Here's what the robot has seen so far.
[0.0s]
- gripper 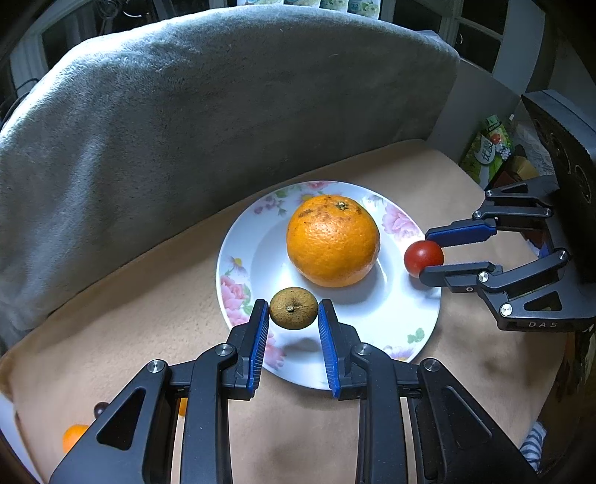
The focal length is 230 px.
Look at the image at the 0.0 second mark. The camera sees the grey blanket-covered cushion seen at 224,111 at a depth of 5.3 inches.
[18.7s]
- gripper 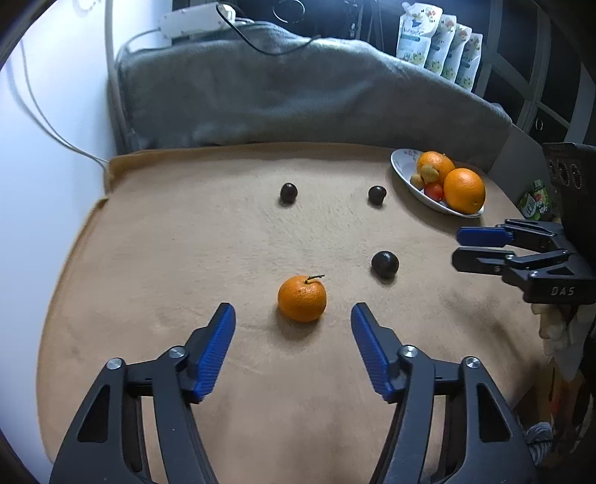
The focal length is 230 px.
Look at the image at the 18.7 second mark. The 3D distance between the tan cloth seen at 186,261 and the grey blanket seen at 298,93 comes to 10.5 inches.
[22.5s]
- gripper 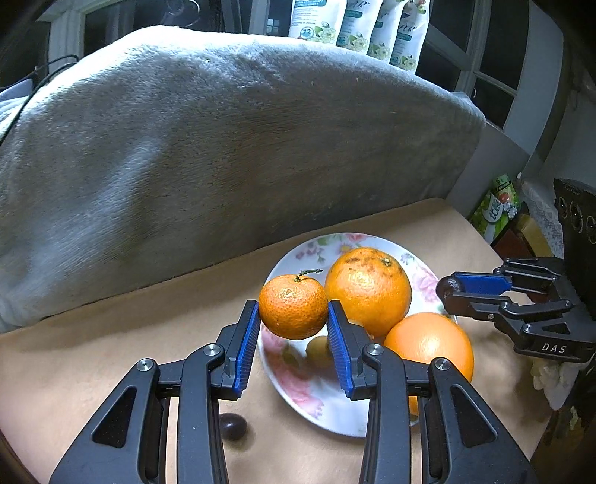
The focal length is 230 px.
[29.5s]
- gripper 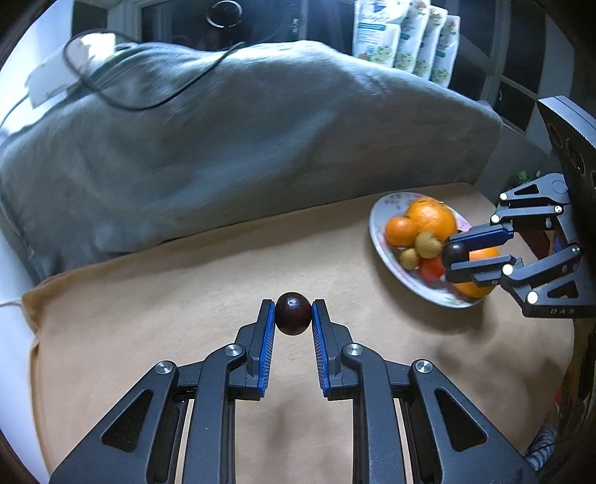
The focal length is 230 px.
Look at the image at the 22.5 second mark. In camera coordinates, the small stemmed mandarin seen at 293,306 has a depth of 4.1 inches.
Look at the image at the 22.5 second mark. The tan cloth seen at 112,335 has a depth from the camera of 5.6 inches.
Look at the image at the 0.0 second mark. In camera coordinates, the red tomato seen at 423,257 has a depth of 5.6 inches.
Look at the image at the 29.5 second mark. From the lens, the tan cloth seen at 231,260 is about 9.1 inches away.
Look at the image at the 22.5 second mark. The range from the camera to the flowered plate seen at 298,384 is 5.2 inches.
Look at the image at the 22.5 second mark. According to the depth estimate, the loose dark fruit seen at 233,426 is 4.3 inches from the camera.
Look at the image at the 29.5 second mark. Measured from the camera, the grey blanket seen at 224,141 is 6.8 inches away.
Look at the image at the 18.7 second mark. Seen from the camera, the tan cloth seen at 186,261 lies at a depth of 7.9 inches.
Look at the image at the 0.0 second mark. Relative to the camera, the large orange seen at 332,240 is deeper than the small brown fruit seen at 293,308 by 1.2 inches.
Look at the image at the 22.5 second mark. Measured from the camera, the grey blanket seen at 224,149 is 4.6 inches away.
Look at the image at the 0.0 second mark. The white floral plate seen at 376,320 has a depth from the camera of 6.5 inches.
